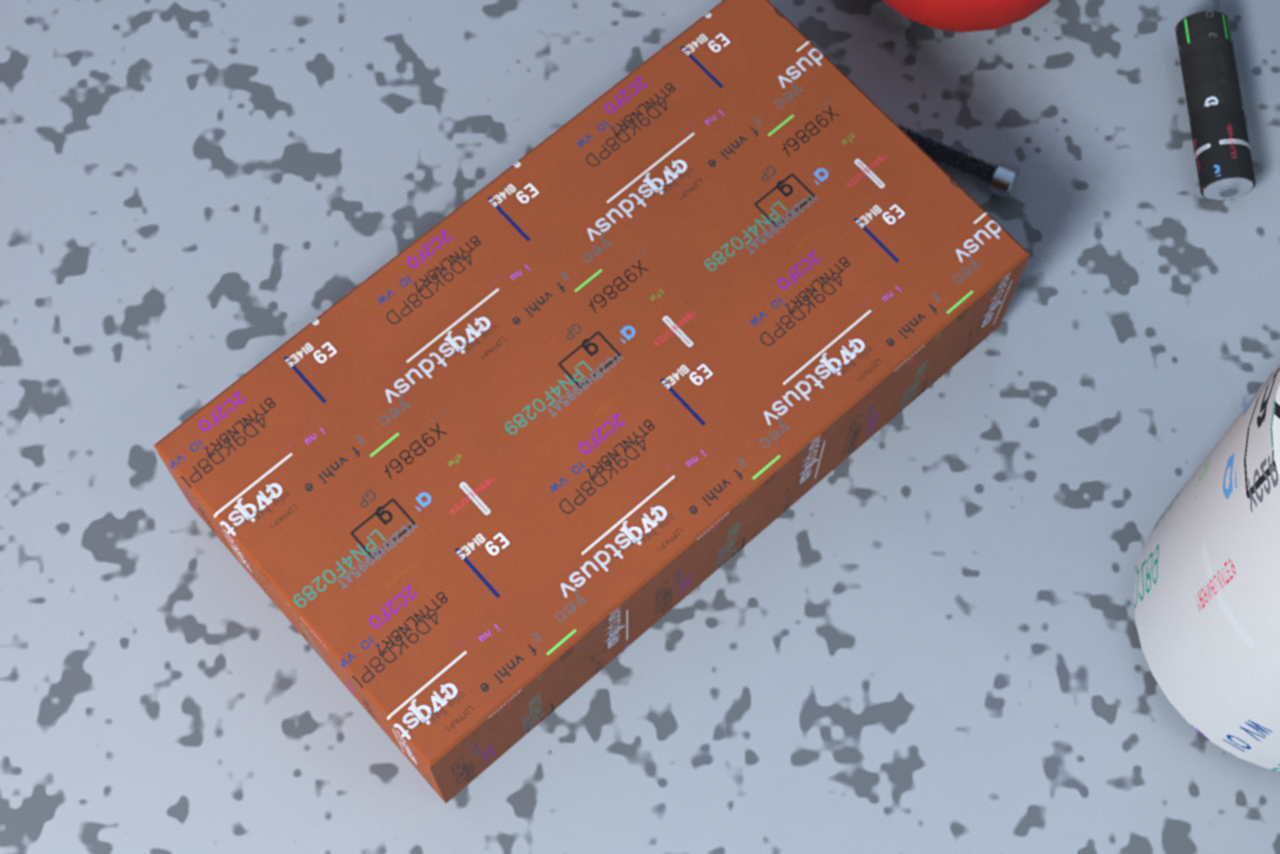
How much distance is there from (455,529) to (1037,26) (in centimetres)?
22.6

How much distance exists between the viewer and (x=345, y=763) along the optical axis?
0.53 metres

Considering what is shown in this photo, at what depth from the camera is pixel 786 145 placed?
0.53m

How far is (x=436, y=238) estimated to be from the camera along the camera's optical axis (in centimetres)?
52.2

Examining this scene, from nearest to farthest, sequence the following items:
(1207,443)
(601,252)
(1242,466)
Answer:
1. (1242,466)
2. (601,252)
3. (1207,443)

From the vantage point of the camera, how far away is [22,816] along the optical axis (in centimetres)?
52.1

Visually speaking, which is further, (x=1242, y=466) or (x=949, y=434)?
(x=949, y=434)

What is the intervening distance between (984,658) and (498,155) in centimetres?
18.5

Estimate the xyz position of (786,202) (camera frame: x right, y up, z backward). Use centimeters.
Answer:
(3.6, 5.5, -52.5)

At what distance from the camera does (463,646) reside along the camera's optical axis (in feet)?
1.60

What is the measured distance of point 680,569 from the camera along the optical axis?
51.0cm

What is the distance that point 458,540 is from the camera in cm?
49.6

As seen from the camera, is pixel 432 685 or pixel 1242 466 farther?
pixel 432 685

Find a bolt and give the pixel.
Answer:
(967, 164)

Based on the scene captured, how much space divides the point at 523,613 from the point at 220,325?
0.430 feet

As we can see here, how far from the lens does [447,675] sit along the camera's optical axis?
485mm

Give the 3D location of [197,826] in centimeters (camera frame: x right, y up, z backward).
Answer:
(-10.7, -9.6, -52.1)

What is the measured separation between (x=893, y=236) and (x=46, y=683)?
0.23m
